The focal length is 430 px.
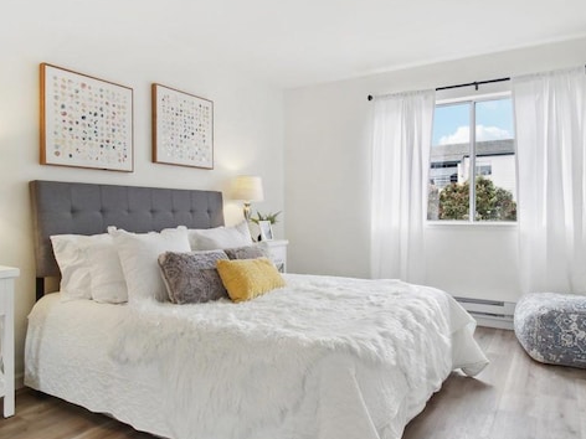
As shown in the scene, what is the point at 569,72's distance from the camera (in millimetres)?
3499

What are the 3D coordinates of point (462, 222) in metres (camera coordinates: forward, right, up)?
(4.05, 1.62, -0.03)

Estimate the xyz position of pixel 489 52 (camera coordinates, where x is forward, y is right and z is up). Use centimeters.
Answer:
(386, 179, 151)

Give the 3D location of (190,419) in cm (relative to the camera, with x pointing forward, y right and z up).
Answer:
(183, -43, -84)

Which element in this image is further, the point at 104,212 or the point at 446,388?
the point at 104,212

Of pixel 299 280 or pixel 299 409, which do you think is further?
pixel 299 280

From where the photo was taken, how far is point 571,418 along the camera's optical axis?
215 cm

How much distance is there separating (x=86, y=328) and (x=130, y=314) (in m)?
0.31

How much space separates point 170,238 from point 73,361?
86 centimetres

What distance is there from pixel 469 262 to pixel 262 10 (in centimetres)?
281

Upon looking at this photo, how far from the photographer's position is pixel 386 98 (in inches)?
172

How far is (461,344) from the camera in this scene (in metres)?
2.65

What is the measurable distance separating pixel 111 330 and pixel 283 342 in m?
1.02

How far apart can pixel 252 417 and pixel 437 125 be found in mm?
3496

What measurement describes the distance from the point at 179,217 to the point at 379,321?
7.05ft

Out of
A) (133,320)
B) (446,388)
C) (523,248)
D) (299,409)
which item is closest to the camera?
(299,409)

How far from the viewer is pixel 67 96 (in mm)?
2959

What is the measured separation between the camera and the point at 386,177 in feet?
14.2

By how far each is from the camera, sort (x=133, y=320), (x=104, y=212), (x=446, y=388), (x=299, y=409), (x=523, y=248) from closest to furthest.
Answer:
(x=299, y=409), (x=133, y=320), (x=446, y=388), (x=104, y=212), (x=523, y=248)

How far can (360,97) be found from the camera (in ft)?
15.0

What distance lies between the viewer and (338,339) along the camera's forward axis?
65.2 inches

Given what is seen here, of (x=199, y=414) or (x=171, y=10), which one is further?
(x=171, y=10)

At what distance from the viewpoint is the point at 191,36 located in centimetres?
354
